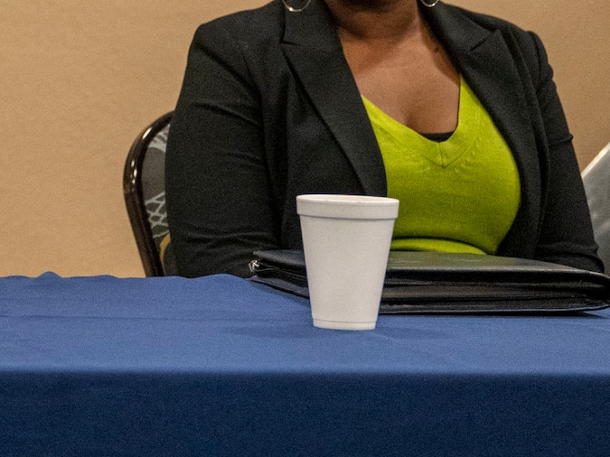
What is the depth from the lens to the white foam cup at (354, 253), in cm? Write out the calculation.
Edge pixels: (347, 194), (347, 329)
Physical span parallel to the image plane ≈ 11.8 cm
Span in the image = 329 − 194 = 135 px
Focal length ≈ 4710 px
Distance = focal length × physical span / span in the image = 4710 × 11.8 / 135 = 411.7 cm
